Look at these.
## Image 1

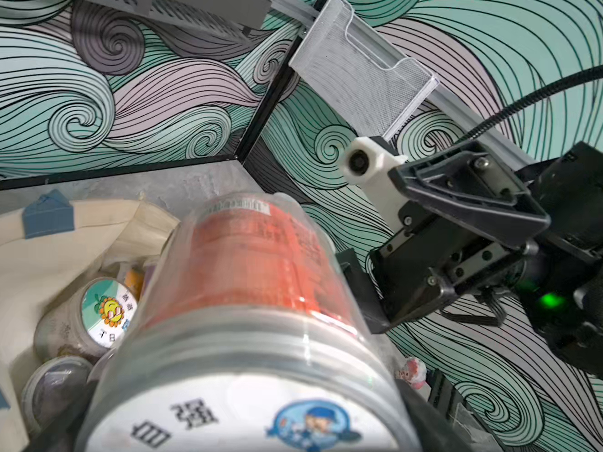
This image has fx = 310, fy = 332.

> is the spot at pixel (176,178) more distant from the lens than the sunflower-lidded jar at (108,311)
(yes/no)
yes
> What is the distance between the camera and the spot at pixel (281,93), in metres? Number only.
0.82
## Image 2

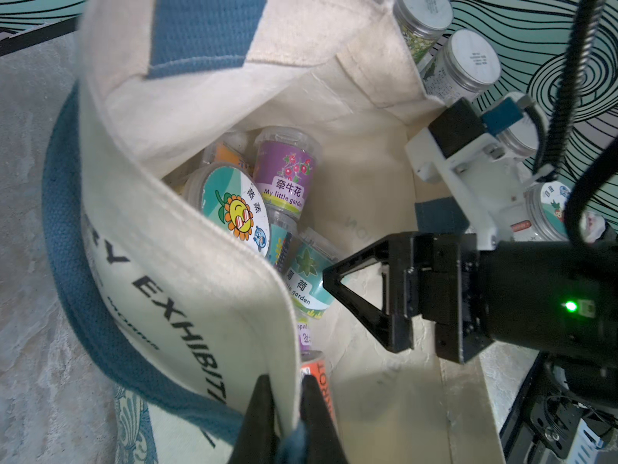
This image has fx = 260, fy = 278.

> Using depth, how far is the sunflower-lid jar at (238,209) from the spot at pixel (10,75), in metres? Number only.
0.32
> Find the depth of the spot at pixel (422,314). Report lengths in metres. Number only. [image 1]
0.26
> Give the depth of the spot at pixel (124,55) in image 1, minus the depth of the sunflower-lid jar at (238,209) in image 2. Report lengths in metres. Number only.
0.26
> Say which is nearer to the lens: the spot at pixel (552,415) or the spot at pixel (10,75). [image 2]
spot at pixel (10,75)
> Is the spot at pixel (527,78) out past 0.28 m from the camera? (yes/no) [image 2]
yes
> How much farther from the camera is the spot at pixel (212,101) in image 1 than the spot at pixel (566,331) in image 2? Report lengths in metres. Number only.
0.57
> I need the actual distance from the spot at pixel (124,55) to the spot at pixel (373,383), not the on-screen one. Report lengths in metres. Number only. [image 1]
0.58
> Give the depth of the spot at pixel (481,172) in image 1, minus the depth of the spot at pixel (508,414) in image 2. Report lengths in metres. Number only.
-0.15
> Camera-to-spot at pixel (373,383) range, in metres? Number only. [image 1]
0.08
